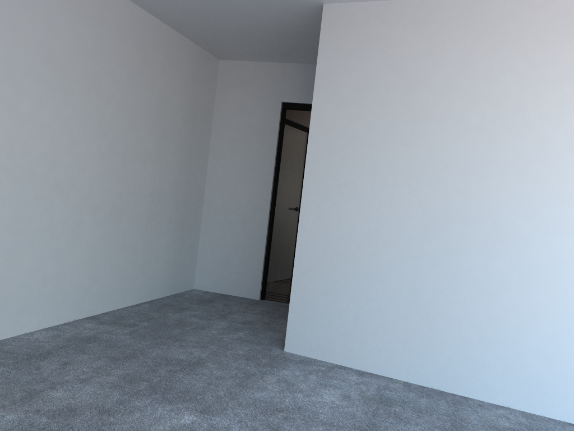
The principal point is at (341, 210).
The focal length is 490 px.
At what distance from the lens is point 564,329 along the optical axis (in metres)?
2.85

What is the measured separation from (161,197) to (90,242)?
36.5 inches

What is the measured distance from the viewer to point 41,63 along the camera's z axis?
10.4ft

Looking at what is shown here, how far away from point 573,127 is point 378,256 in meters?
1.42

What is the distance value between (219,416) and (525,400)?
69.6 inches

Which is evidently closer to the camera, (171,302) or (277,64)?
(171,302)

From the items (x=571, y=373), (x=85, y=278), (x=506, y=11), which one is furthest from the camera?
(x=85, y=278)

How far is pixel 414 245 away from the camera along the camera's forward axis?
3.21 meters

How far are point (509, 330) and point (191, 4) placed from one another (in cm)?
329

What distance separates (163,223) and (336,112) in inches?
87.0

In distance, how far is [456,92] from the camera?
10.3 ft

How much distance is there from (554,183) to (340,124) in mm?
1439

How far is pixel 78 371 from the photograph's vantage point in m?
2.74

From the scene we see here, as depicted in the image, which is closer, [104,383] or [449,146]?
[104,383]

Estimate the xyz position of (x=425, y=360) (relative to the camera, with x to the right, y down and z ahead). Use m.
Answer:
(0.54, 0.96, 3.16)

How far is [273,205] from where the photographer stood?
17.1 ft

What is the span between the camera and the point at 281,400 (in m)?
2.68

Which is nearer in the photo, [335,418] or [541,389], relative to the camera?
[335,418]

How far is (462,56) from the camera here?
3.13 m

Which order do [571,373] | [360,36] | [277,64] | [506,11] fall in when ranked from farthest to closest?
[277,64] > [360,36] > [506,11] > [571,373]

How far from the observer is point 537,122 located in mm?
2948

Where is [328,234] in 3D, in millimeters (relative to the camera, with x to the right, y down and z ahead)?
(-91, 165, 3446)

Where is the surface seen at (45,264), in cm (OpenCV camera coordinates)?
(-203, 37, 338)
